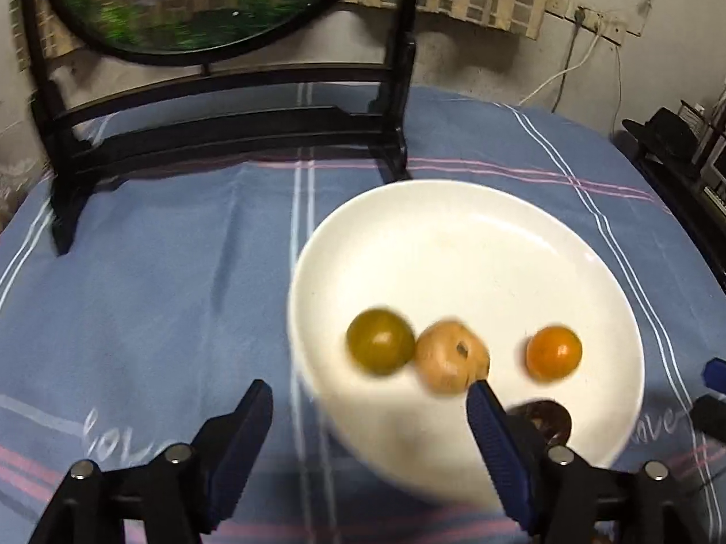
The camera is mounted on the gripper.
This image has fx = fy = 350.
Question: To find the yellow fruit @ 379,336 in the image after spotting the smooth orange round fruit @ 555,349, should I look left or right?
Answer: left

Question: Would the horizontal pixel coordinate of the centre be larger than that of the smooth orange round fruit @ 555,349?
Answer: no

